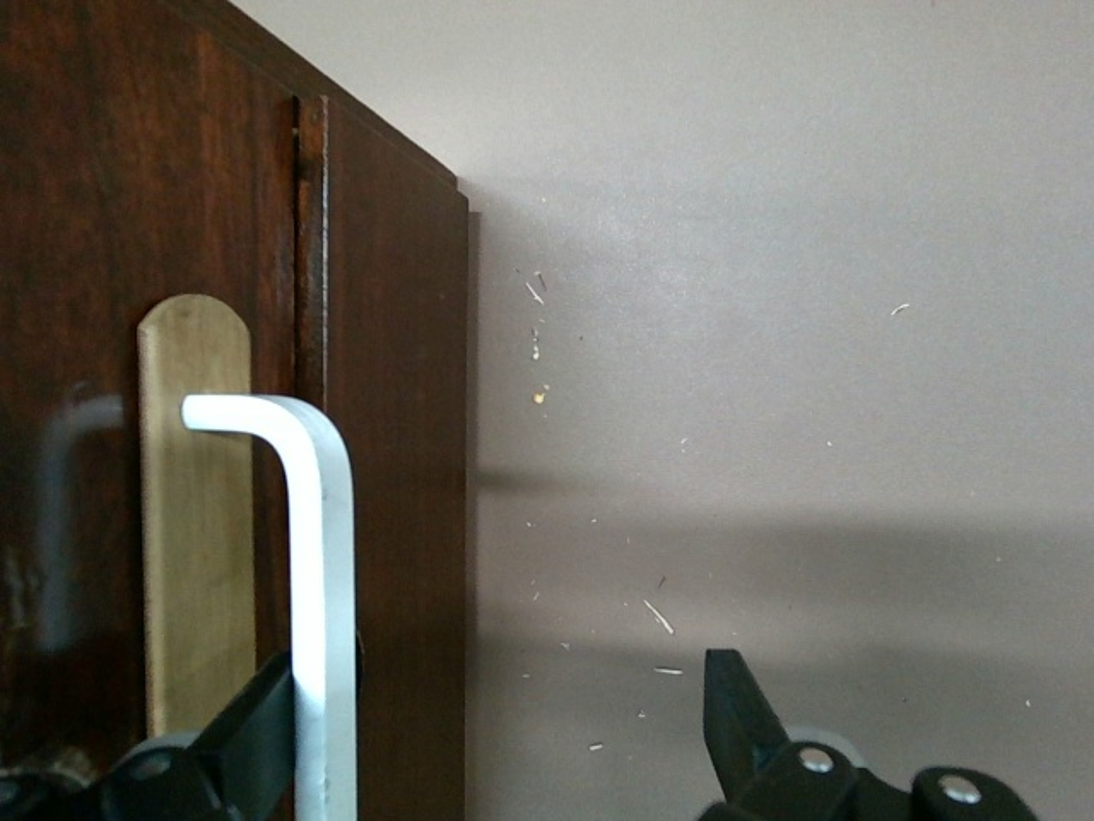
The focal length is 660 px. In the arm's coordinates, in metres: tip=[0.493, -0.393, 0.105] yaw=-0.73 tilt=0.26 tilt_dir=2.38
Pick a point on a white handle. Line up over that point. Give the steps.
White handle: at (310, 445)
Where the gripper would land: (599, 544)
Error right in the picture: about -0.029 m
Error up in the picture: about 0.060 m
Picture right, in the arm's axes = (cos(yaw), sin(yaw)) = (cos(-0.73), sin(-0.73)) = (0.745, -0.667)
Picture up, in the arm's axes = (-sin(yaw), cos(yaw)) = (0.667, 0.745)
Move = error right * picture right + error up * picture up = -0.029 * (0.745, -0.667) + 0.060 * (0.667, 0.745) = (0.018, 0.064) m
New position = tip + move = (0.493, -0.393) + (0.018, 0.064) = (0.511, -0.329) m
Distance to move = sqrt(0.018^2 + 0.064^2) = 0.066 m
Lined up before the move (within 0.02 m)? 0.066 >= 0.02, so no
